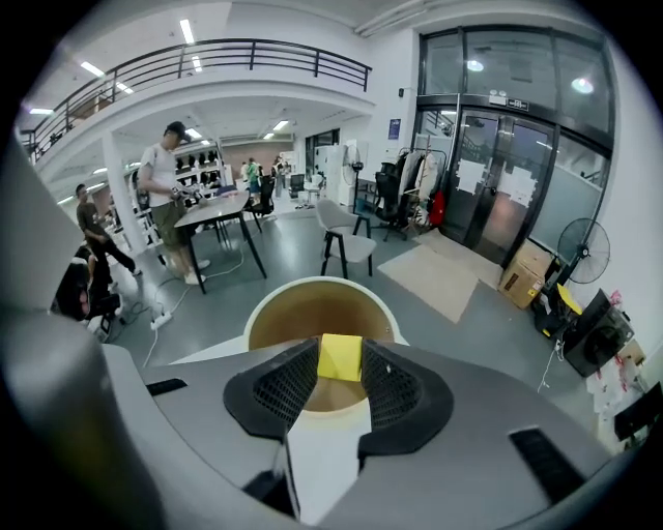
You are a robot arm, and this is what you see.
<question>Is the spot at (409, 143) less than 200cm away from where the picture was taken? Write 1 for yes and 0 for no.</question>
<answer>0</answer>
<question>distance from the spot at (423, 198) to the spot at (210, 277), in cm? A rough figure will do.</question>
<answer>That's roughly 337cm.</answer>
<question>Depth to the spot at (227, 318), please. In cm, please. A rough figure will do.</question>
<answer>114cm, roughly.</answer>
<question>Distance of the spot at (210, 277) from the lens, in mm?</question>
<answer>The spot at (210, 277) sits about 1508mm away.</answer>
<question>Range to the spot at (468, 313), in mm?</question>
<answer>Approximately 1292mm.</answer>
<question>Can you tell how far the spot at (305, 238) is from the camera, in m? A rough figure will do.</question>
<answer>The camera is 2.36m from the spot at (305, 238).</answer>
